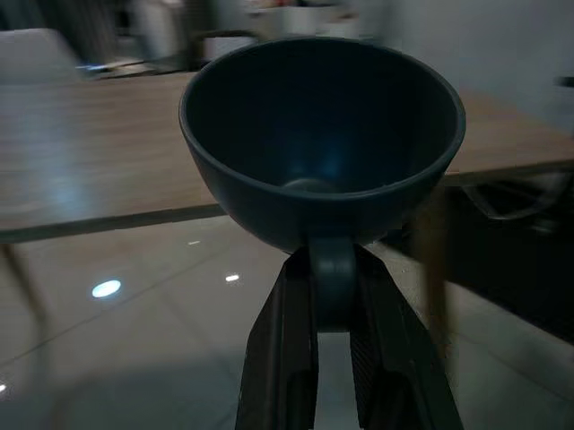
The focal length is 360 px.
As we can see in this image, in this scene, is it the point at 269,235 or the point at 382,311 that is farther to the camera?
the point at 269,235

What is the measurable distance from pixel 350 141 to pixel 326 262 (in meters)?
0.09

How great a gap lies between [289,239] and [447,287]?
0.55m

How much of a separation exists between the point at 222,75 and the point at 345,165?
0.07m

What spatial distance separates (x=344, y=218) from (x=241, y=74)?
0.250ft

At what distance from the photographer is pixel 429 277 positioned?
22.09 inches

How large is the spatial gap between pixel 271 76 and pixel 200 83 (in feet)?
0.12

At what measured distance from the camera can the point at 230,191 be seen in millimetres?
95

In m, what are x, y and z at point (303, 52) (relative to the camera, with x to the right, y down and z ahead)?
(0.008, -0.062, 0.143)

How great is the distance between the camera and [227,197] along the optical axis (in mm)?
100

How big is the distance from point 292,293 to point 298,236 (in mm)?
24

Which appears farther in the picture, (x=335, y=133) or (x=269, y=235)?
(x=335, y=133)

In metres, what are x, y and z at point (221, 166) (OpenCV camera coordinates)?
(-0.015, -0.011, 0.091)

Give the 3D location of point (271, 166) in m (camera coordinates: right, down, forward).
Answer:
(-0.006, -0.021, 0.170)

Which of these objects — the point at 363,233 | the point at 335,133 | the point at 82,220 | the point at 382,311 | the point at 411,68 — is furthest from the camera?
the point at 82,220

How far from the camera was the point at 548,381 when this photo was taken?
0.87 metres

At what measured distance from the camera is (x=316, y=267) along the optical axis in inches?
3.35

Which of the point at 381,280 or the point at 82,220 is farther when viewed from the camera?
the point at 82,220

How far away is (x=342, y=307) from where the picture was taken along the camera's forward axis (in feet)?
0.28

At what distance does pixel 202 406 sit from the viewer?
0.85 metres

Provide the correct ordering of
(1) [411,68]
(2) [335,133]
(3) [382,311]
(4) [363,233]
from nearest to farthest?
(3) [382,311] → (4) [363,233] → (1) [411,68] → (2) [335,133]

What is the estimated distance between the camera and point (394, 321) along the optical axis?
0.242 feet

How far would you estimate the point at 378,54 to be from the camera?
0.14 metres
